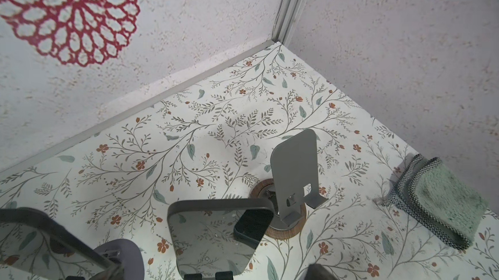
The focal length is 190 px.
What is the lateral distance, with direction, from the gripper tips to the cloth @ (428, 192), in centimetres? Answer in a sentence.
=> The left-right offset of the cloth @ (428, 192) with respect to the end effector is 34.8 centimeters to the right.
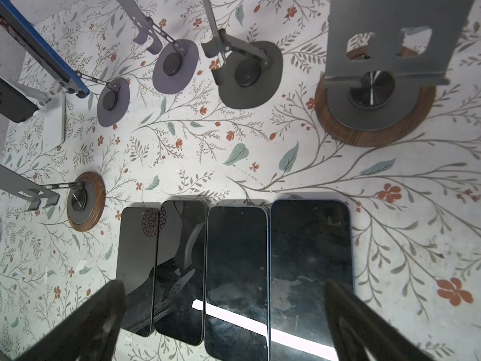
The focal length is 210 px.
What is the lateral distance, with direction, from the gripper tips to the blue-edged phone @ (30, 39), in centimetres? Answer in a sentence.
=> The left-right offset of the blue-edged phone @ (30, 39) with respect to the end effector is 23.5 centimeters to the left.
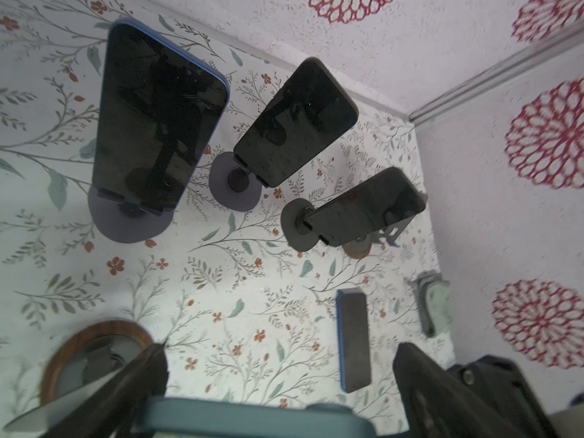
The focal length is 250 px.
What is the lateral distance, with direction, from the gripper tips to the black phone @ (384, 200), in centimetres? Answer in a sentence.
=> The left-right offset of the black phone @ (384, 200) with respect to the end effector is 11.7 centimeters to the right.
